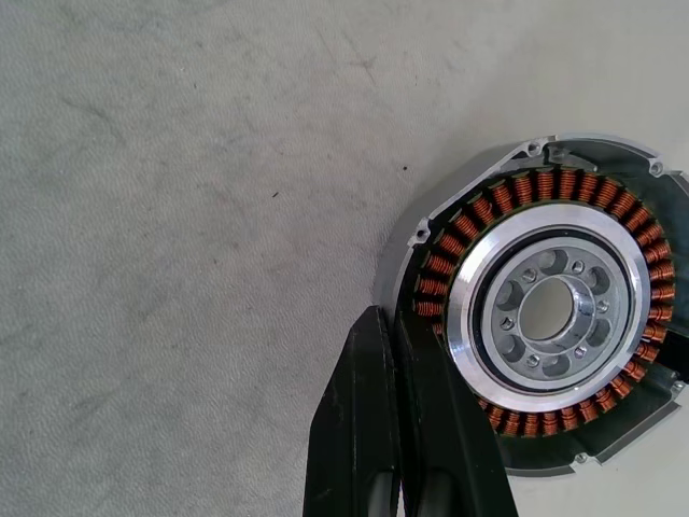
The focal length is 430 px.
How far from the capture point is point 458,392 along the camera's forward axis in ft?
0.225

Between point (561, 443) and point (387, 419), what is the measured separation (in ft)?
0.250

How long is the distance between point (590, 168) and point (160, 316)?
11.6 centimetres

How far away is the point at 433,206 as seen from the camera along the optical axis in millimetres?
98

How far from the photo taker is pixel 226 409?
0.358 ft

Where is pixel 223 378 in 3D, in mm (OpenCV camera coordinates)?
(-30, 32, 108)

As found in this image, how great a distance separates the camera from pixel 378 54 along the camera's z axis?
4.45 inches

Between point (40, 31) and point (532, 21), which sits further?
point (532, 21)

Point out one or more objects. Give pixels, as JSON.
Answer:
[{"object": "motor housing", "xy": [550, 312]}]

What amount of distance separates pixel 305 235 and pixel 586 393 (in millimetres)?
85

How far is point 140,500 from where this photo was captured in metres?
0.103

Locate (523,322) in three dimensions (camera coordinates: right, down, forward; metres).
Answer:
(0.047, 0.018, 0.109)

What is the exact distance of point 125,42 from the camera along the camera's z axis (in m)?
0.096

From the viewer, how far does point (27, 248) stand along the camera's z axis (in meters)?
0.092

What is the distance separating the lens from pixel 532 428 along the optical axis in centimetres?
10.9

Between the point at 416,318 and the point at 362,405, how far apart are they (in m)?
0.027
